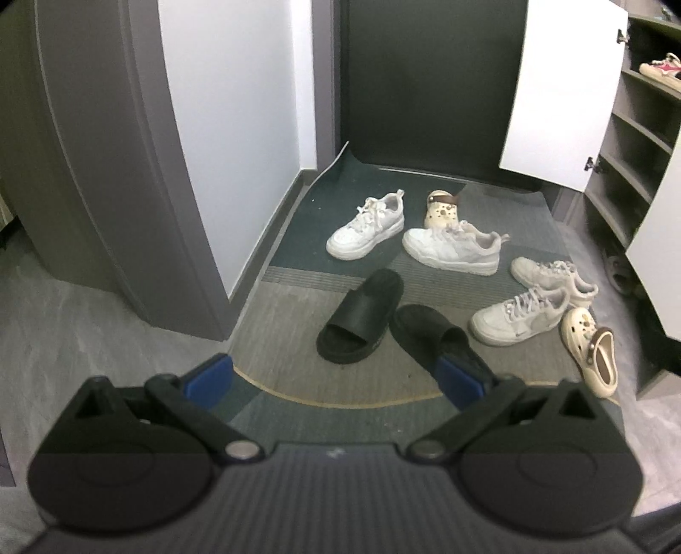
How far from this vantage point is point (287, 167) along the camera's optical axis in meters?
0.994

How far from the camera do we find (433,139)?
3.729 feet

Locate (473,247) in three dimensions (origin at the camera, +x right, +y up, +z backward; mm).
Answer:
(357, 95, -790)

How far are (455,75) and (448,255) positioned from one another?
706mm

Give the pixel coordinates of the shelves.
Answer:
(639, 141)

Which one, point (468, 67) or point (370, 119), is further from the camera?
point (370, 119)

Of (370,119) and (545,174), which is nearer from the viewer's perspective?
(545,174)

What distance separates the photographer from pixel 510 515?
1.55 inches

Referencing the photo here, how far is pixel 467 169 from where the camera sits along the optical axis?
3.906ft

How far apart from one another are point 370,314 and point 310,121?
725mm

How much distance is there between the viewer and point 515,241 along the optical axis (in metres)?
0.960

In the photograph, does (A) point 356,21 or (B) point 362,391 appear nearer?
(B) point 362,391

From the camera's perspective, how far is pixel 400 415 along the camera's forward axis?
0.578 meters

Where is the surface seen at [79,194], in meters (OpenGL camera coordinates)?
(-0.495, 0.170, -0.434)

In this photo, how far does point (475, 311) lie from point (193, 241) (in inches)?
26.33

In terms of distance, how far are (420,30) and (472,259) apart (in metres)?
0.839

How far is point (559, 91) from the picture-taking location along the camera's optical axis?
0.713 metres

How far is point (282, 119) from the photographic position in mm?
873
